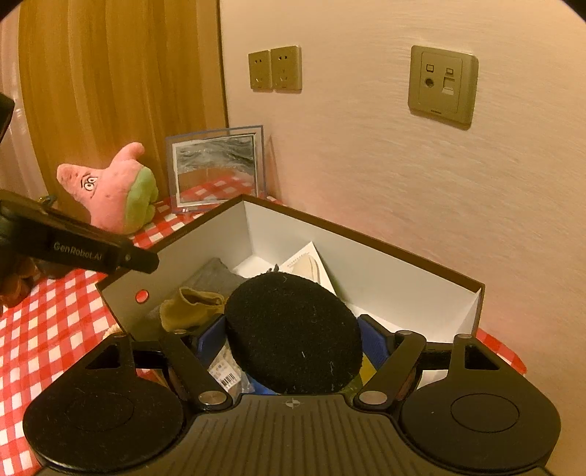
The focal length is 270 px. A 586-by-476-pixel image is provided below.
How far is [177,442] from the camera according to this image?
41mm

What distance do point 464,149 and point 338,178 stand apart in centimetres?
22.9

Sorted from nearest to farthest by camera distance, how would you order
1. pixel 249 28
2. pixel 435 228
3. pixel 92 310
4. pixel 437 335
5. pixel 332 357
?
pixel 332 357, pixel 437 335, pixel 435 228, pixel 92 310, pixel 249 28

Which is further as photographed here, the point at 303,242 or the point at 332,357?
the point at 303,242

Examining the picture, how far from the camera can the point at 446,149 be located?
27.2 cm

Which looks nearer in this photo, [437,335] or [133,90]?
[437,335]

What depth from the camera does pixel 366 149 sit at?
0.373 metres

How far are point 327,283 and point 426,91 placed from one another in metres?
0.258

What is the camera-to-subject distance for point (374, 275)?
309mm

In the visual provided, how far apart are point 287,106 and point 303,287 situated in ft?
1.452

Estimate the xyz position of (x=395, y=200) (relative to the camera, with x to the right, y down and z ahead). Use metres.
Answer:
(0.149, -0.077, 0.372)

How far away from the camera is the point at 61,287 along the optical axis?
410 mm

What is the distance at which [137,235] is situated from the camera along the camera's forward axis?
530 millimetres

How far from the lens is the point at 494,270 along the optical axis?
0.277 meters

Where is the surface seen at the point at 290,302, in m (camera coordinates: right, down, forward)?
(-0.001, 0.024, 0.129)

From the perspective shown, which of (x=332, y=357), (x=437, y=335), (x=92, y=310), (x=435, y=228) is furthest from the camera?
(x=92, y=310)

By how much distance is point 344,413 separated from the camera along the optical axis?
52 mm

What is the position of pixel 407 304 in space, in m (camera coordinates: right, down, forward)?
(0.135, 0.060, 0.297)

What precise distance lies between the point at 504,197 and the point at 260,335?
0.970 feet

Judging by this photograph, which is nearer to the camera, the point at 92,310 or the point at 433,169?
the point at 433,169

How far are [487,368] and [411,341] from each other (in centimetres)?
3.0

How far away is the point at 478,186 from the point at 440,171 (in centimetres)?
5.3

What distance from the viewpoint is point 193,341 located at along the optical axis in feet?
0.303
